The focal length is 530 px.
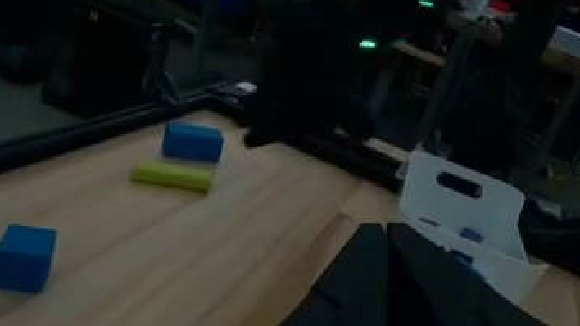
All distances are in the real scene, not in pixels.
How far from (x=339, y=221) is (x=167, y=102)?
28.2 cm

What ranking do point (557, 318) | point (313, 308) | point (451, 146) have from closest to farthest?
point (313, 308) → point (557, 318) → point (451, 146)

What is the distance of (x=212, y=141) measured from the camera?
1.970 feet

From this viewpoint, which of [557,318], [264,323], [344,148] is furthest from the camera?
[344,148]

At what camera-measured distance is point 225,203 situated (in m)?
0.540

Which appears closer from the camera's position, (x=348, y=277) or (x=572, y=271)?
(x=348, y=277)

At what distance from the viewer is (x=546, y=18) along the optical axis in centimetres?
58.5

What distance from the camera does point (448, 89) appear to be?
2550 mm

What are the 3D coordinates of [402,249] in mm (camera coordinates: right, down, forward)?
(19, 15, 89)

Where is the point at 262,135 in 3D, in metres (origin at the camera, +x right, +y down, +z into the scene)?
(-0.022, -0.024, 0.466)

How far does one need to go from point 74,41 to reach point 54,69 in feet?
0.824

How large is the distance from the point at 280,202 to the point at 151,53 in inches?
79.50

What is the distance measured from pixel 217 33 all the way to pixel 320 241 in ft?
11.375

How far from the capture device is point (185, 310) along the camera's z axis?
388 mm

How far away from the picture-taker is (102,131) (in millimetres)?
584

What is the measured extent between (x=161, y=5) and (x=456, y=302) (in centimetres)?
389.3

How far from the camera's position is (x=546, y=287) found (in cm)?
57.4

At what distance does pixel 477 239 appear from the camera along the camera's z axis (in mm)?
563

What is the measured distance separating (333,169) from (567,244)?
30.4 centimetres

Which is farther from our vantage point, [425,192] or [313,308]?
[425,192]

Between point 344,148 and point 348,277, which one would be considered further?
point 344,148

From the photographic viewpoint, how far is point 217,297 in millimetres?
410

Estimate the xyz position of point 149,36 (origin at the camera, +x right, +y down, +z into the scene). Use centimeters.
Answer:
(-60.8, -55.4, 238.8)
